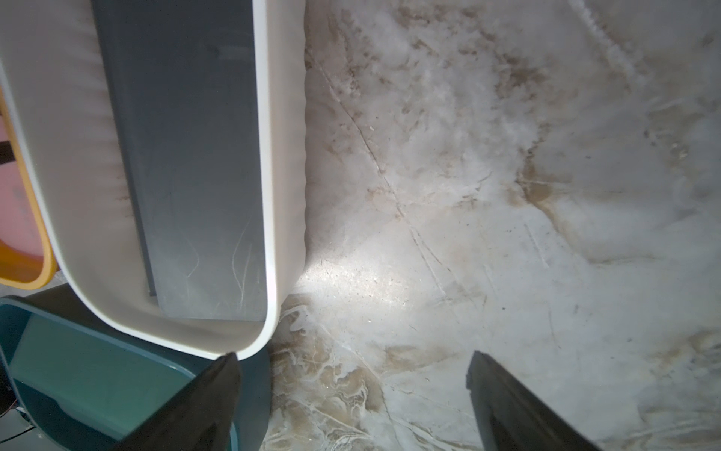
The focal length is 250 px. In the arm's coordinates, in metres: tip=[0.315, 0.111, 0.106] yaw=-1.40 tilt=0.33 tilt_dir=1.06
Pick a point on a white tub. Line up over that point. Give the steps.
White tub: pixel (94, 224)
Going straight down, the gripper lands at: (390, 265)
Error right in the image ≈ -0.206 m
Error up in the image ≈ 0.026 m
Image right, in the arm's axes = (cos(yaw), sin(yaw)) = (cos(-1.40), sin(-1.40)) = (0.170, -0.985)
Image up, in the arm's axes = (-sin(yaw), cos(yaw)) = (0.985, 0.170)
Move = error right × image right + error up × image up = -0.206 × (0.170, -0.985) + 0.026 × (0.985, 0.170) = (-0.009, 0.207) m
Goal = tip + move = (0.315, 0.111) + (-0.009, 0.207) = (0.306, 0.318) m
Distance to move = √((-0.009)² + 0.207²) = 0.207 m
Lined up to begin with (within 0.02 m)? 0.207 ≥ 0.02, so no
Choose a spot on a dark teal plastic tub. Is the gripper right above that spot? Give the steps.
Dark teal plastic tub: pixel (91, 378)
Going straight down, the gripper lands at: (390, 265)
Error right in the image ≈ -0.228 m
Error up in the image ≈ -0.091 m
Image right, in the arm's axes = (cos(yaw), sin(yaw)) = (cos(-1.40), sin(-1.40)) = (0.170, -0.985)
Image up, in the arm's axes = (-sin(yaw), cos(yaw)) = (0.985, 0.170)
Move = error right × image right + error up × image up = -0.228 × (0.170, -0.985) + (-0.091) × (0.985, 0.170) = (-0.128, 0.209) m
Goal = tip + move = (0.315, 0.111) + (-0.128, 0.209) = (0.187, 0.320) m
Distance to move = √((-0.128)² + 0.209²) = 0.245 m
Lined up (within 0.02 m)? 0.245 ≥ 0.02, so no
